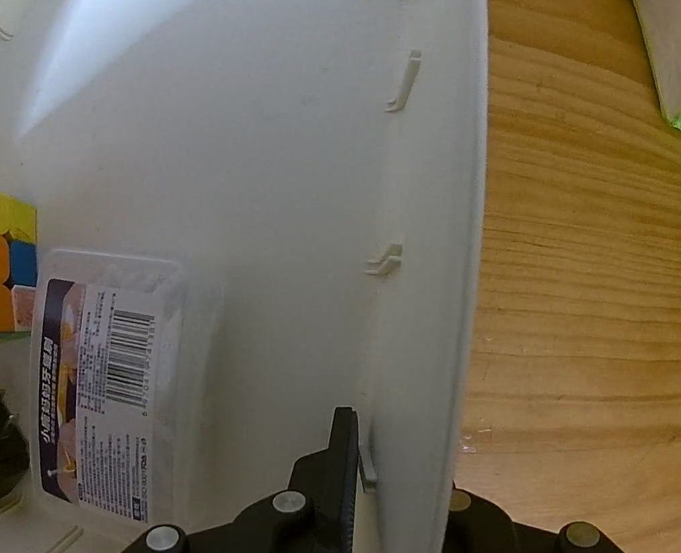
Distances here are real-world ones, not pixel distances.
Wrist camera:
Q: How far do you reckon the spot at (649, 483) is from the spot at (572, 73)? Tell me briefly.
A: Roughly 21.4 cm.
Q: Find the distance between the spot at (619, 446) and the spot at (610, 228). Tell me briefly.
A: approx 10.2 cm
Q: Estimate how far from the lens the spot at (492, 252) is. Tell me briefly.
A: About 16.0 cm.
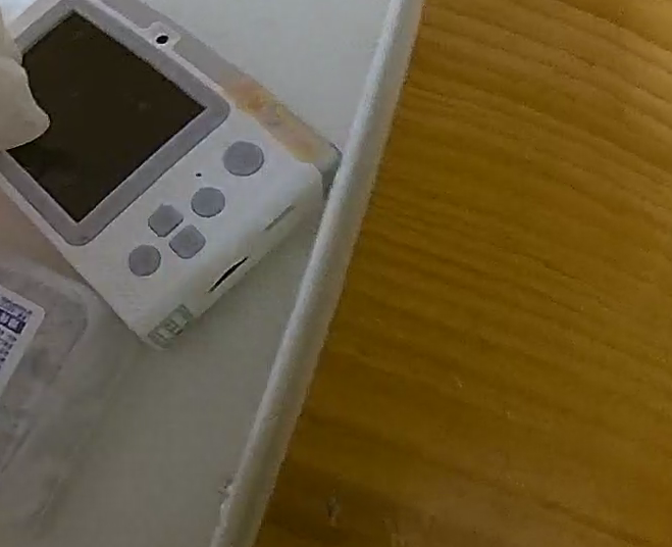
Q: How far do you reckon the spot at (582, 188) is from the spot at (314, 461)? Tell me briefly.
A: Roughly 10.3 cm.
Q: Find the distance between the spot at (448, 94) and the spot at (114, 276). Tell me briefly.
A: approx 10.3 cm
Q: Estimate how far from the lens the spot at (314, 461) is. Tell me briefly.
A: About 13.8 cm.
